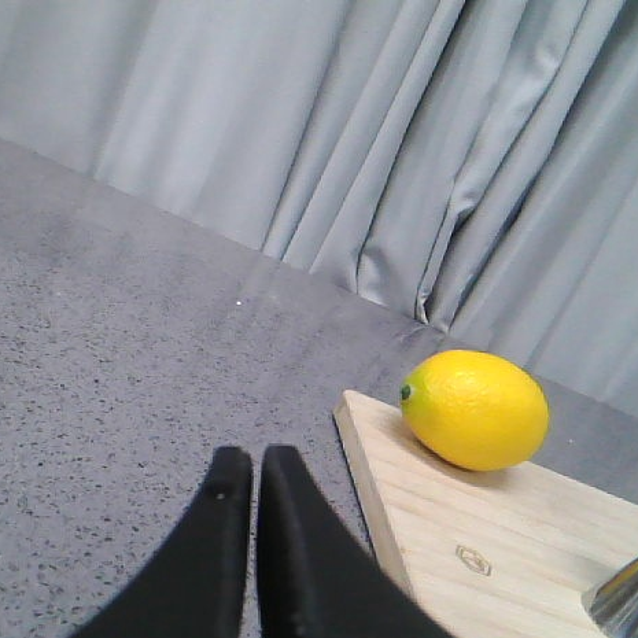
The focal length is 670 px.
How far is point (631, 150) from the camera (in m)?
0.74
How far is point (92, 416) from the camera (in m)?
0.31
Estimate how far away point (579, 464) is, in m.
0.55
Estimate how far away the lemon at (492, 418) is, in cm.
36.4
